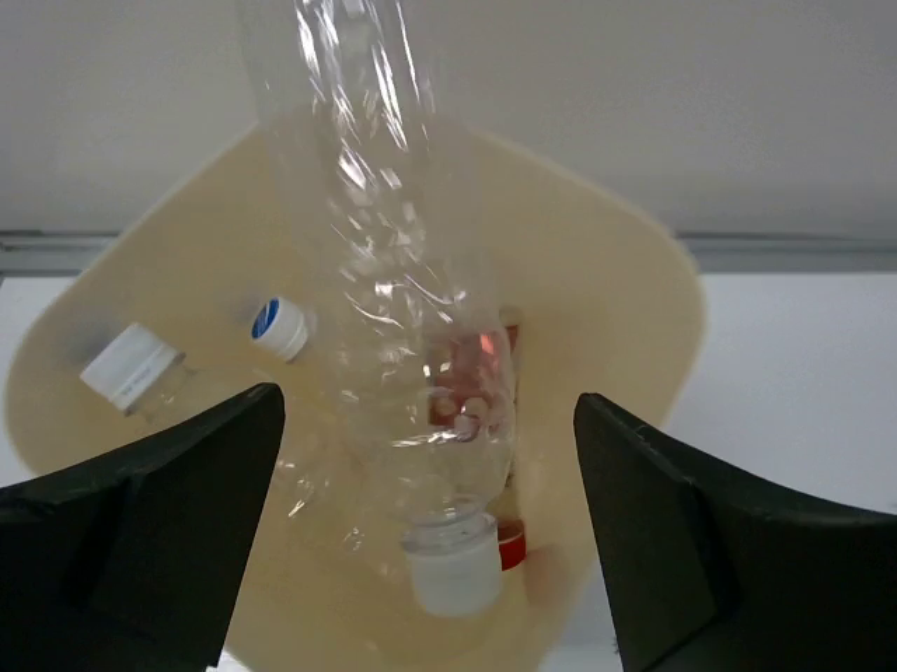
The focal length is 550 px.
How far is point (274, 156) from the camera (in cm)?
24.9
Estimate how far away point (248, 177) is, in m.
0.243
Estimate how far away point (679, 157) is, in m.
0.450
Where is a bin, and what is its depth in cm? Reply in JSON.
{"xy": [603, 280], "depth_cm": 23.9}
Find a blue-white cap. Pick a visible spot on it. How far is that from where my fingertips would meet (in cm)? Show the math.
Where the fingertips would meet: at (426, 402), depth ~ 14.9 cm
Blue-white cap: at (281, 325), depth ~ 28.7 cm
Forward = object depth - fingertip depth = 28.7 - 14.9 = 13.8 cm
Right of the fingertips ~ -8.1 cm
Down from the fingertips ~ -2.5 cm
Total distance = sqrt(forward**2 + right**2 + down**2) = sqrt(13.8**2 + (-8.1)**2 + (-2.5)**2) = 16.2 cm
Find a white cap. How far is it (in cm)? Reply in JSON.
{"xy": [133, 368], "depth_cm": 21.4}
